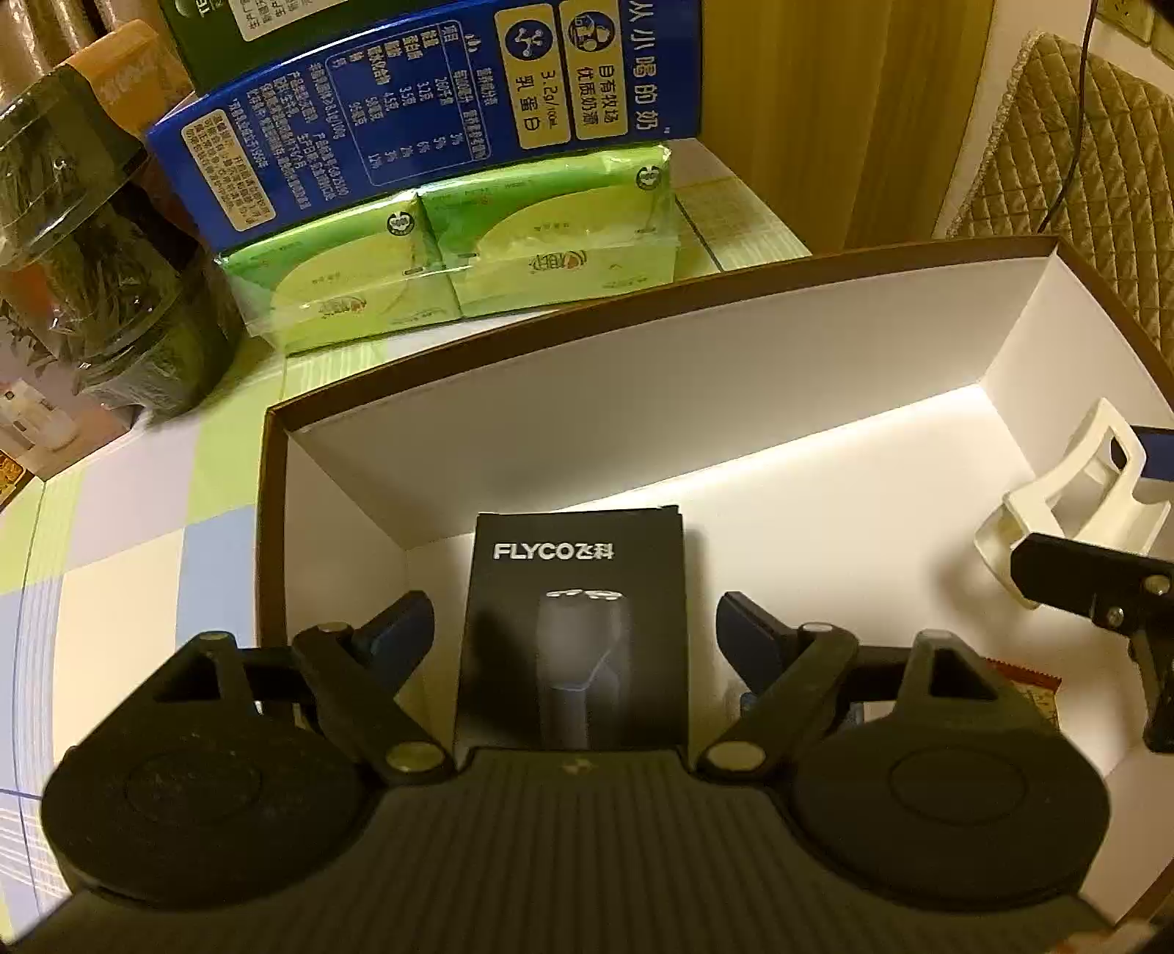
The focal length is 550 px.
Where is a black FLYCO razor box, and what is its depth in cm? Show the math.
Position in the image: (577, 643)
Opposite edges: (464, 632), (685, 626)
Size in pixels = √((685 - 464)² + (632 - 626)²) = 221 px
Physical size ≈ 7.7 cm
Distance = focal length × physical size / size in pixels = 550 × 7.7 / 221 = 19.2 cm
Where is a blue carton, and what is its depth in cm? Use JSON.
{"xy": [462, 87], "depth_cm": 20.5}
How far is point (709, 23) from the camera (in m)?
0.35
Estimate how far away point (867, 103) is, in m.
0.46
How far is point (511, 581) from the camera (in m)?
0.19
